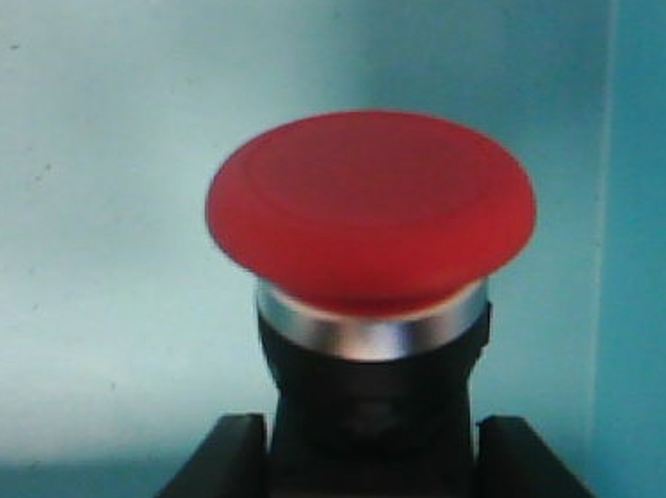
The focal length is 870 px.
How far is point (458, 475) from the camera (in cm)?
11.0
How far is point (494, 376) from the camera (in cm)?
22.1
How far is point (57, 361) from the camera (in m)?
0.207
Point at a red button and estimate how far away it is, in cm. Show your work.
Location: (367, 214)
Opposite edges: (207, 212), (533, 212)
Apparent size = 533 - 207 = 326 px
Real size ≈ 4.1 cm
Distance from the camera = focal length · real size / apparent size = 870 · 4.1 / 326 = 10.9 cm
